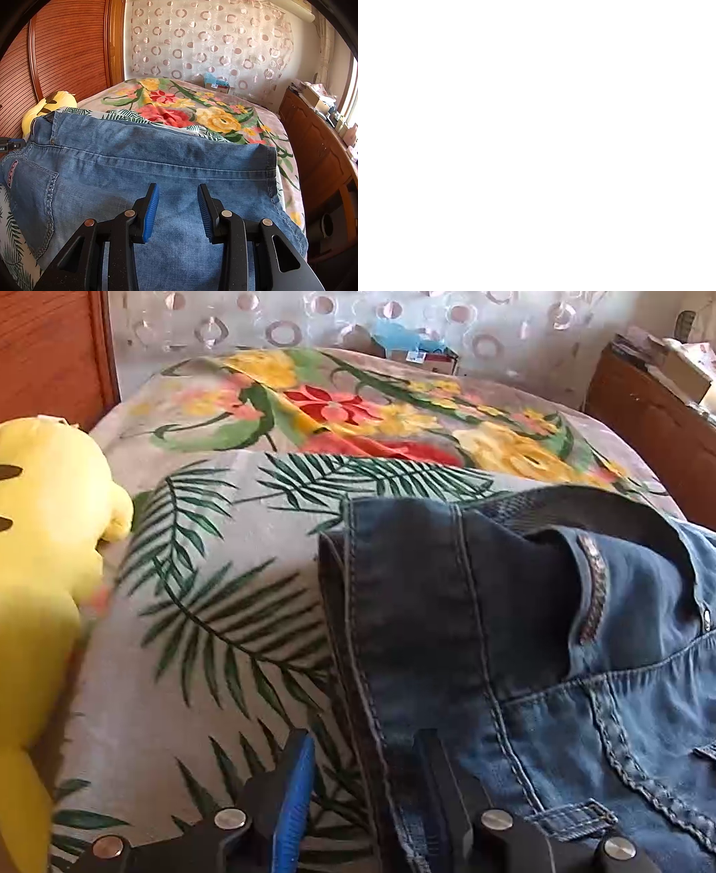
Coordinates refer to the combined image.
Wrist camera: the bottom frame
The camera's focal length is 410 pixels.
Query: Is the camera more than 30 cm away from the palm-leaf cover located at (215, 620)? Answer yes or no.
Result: No
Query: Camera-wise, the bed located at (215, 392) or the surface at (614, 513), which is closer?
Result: The surface at (614, 513)
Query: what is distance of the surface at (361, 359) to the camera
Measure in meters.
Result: 1.112 m
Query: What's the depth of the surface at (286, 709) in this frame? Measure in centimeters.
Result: 14.4 cm
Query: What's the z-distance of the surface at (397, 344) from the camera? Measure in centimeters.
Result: 156.3 cm
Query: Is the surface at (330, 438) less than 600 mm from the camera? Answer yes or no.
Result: No
